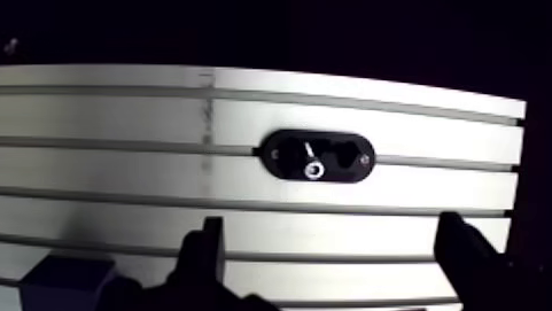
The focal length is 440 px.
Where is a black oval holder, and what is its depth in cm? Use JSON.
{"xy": [319, 158], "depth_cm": 37.5}
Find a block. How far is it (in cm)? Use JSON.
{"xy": [63, 306], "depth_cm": 34.0}
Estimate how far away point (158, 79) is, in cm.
37.9
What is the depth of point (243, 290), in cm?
42.0
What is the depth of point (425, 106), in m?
0.400
